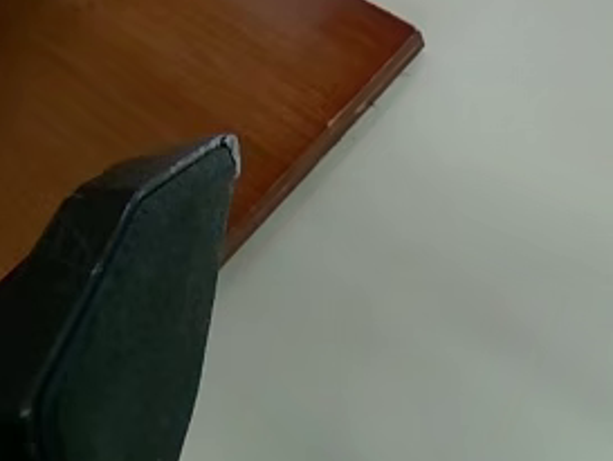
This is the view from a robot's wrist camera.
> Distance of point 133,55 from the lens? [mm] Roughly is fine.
293
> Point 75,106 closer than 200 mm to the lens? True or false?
False
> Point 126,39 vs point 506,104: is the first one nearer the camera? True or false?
False
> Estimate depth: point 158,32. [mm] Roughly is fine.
295
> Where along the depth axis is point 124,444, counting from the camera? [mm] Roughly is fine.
76
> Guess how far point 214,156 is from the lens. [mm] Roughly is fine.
97
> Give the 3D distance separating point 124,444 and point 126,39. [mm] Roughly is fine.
239
